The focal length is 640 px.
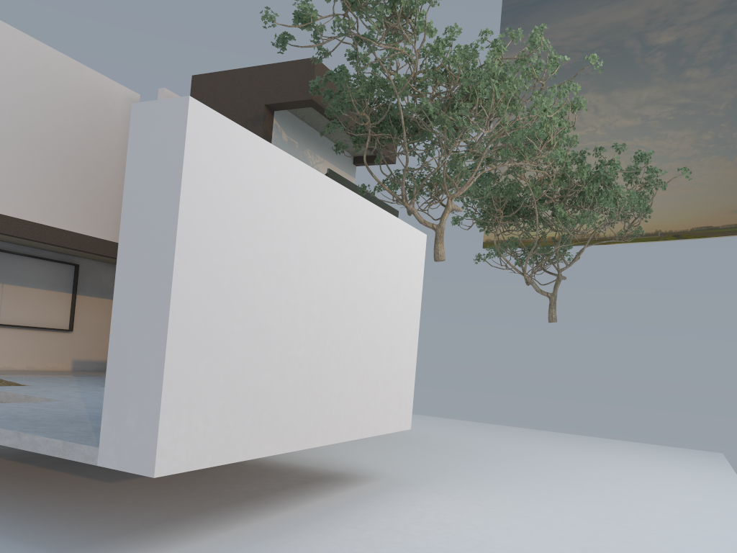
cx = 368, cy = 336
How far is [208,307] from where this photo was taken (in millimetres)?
4216

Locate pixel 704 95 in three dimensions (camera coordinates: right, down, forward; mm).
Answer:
(9526, -6825, 17989)

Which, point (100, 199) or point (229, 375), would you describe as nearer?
point (229, 375)

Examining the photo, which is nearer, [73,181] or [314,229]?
[314,229]

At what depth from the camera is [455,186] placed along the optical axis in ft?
32.2

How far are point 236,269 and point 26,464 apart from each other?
13.5 ft

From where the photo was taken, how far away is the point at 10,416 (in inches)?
202

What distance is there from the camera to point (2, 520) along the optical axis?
4860 millimetres

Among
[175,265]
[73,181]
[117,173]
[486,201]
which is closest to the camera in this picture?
[175,265]

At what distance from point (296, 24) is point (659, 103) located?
15197 mm

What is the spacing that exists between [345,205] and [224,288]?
1.87 m

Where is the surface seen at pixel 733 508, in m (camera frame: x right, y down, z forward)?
(4.44, 2.09, 7.73)

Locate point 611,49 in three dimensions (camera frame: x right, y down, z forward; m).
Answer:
(7.65, -9.05, 20.02)

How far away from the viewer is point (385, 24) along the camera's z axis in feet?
27.0

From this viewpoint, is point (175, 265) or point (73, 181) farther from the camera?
point (73, 181)

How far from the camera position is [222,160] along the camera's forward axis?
424 centimetres

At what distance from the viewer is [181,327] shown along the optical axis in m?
3.99

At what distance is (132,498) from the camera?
5.82m

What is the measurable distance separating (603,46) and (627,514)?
58.9 feet

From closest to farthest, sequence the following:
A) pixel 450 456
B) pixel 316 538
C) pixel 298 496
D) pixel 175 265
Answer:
pixel 175 265, pixel 316 538, pixel 298 496, pixel 450 456

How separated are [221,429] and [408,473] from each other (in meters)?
4.28

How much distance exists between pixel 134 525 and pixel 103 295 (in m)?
8.84

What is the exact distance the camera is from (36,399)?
6.75m
